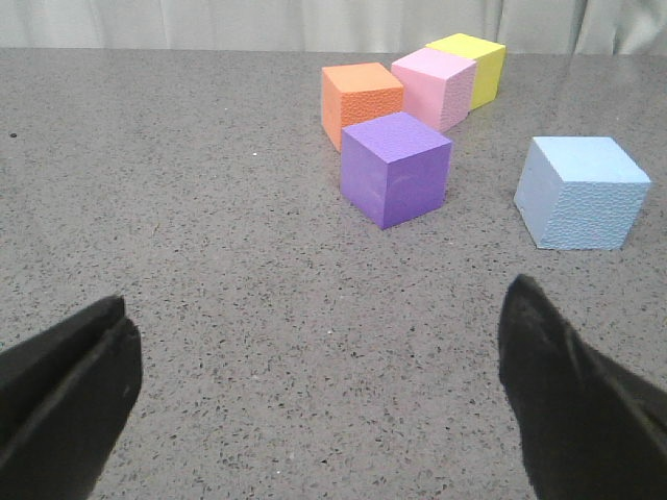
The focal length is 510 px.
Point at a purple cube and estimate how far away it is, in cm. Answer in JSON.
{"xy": [394, 169], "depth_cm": 35.6}
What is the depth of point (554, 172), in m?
0.346
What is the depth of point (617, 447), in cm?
6.9
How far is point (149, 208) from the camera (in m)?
0.404
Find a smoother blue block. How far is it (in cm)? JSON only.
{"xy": [582, 190], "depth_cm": 33.9}
